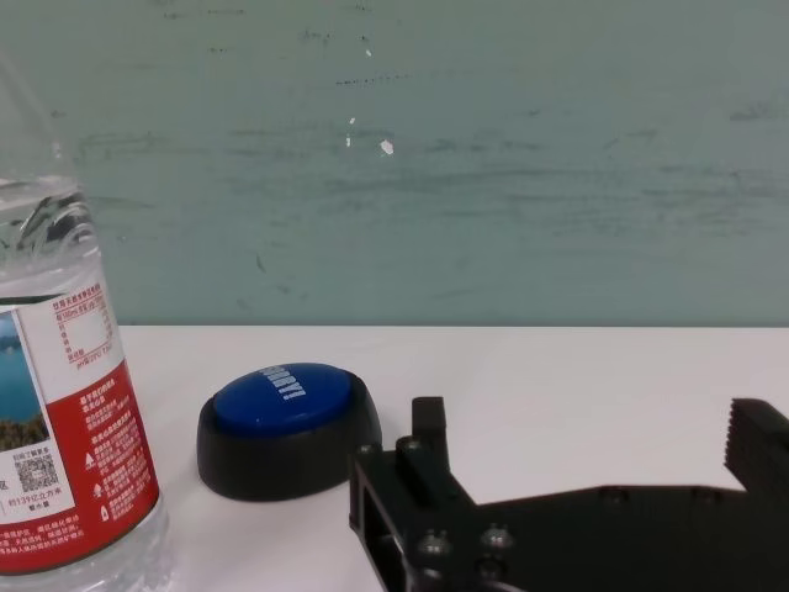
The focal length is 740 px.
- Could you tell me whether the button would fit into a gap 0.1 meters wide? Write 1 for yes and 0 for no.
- 1
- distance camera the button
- About 0.325 meters
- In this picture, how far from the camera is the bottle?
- About 0.229 meters
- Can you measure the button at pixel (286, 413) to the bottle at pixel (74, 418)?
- About 0.109 meters
